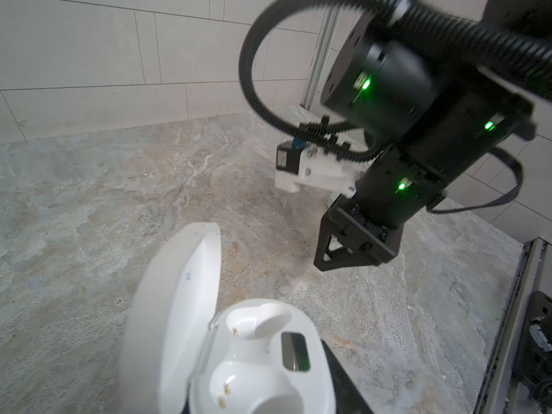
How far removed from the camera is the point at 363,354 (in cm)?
26.6

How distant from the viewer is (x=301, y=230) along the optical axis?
37.9 centimetres

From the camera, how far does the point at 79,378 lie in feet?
0.62

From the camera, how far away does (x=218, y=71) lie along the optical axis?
618 mm

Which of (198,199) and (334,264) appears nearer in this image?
(334,264)

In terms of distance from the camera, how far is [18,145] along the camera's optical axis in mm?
371

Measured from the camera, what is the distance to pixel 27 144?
0.38m

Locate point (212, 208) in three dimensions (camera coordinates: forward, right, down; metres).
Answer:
(0.368, -0.103, 0.004)

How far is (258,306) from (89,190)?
0.38 m

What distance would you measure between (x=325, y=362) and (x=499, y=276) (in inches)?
20.91

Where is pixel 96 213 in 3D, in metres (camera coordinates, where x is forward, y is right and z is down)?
(0.310, -0.251, 0.008)

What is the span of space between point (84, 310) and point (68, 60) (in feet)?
1.44

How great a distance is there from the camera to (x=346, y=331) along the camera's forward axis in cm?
28.0

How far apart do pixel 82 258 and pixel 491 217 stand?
84.8 cm

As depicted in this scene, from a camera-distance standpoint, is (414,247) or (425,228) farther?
(425,228)

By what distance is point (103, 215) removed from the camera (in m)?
0.31

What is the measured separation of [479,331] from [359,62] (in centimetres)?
38.6

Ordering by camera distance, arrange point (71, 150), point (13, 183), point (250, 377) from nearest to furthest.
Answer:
1. point (250, 377)
2. point (13, 183)
3. point (71, 150)

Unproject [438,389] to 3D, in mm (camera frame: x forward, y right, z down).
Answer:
(260, 181, 190)

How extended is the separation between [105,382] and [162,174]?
289 mm

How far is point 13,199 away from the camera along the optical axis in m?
0.29

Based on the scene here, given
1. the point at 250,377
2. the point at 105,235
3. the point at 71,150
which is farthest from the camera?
the point at 71,150

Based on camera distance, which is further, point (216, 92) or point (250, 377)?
point (216, 92)
